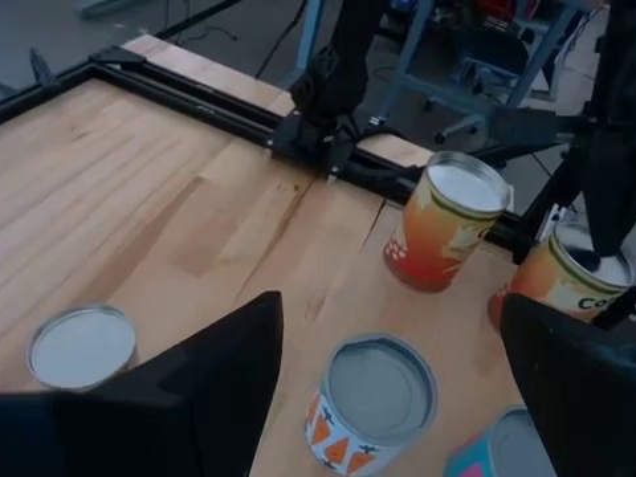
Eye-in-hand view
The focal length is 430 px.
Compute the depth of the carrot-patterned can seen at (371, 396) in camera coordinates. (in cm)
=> 23.4 centimeters
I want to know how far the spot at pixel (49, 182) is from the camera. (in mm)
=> 559 millimeters
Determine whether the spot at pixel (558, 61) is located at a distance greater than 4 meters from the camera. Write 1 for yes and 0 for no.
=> 0
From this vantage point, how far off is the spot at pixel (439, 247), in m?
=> 0.326 meters
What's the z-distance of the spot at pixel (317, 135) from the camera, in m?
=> 0.656 meters
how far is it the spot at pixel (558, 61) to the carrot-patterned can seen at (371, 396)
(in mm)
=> 2609 millimeters
